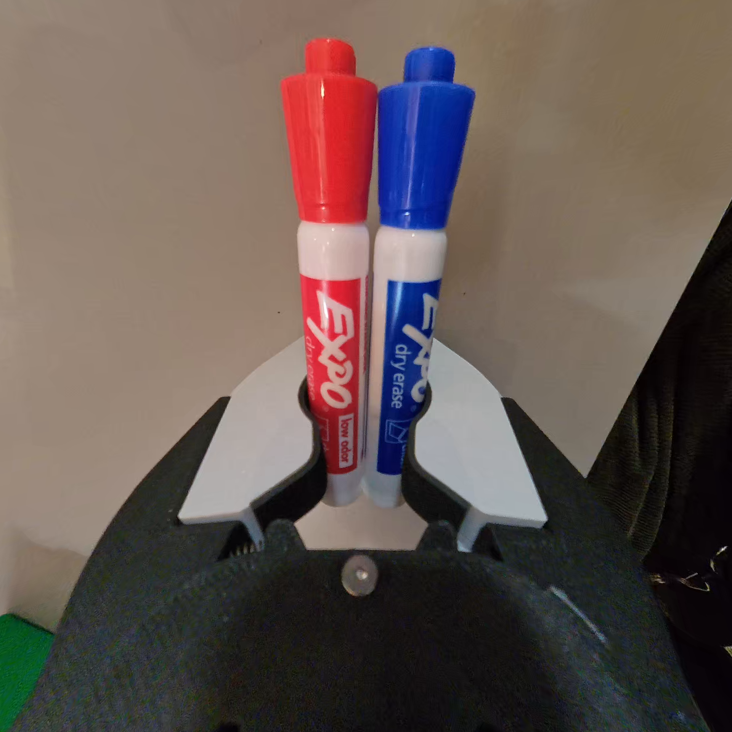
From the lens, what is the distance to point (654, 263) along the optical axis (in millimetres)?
127

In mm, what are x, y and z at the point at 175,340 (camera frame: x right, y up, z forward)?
(-101, 13, 163)

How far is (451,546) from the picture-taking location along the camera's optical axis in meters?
0.057

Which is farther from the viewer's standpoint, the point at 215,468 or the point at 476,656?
the point at 215,468

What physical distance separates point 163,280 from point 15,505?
19.8 centimetres

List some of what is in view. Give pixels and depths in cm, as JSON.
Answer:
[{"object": "blue marker", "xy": [419, 245], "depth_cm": 6.5}, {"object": "red marker", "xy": [331, 245], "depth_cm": 6.6}]

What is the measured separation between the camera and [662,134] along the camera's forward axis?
116mm

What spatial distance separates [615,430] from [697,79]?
0.186 m

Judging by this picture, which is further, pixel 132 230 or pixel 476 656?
pixel 132 230

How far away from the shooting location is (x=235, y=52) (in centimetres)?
12.7

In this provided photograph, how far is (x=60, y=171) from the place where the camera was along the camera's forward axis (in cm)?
14.7

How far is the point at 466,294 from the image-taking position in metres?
0.140

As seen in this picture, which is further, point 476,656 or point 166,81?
point 166,81

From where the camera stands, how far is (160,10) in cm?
12.6

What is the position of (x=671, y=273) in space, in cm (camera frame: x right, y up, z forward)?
(12.7, 3.8, 12.7)

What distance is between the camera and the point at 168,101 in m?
0.134

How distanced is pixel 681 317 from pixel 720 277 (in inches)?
1.09
